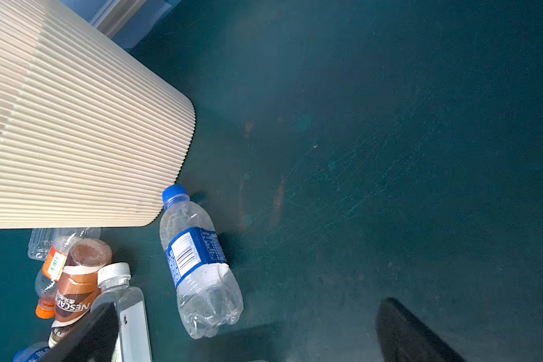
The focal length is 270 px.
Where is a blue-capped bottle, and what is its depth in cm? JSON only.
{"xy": [210, 299], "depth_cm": 24.3}
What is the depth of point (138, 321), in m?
0.333
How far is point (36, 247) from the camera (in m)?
0.434
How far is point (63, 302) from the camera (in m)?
0.365
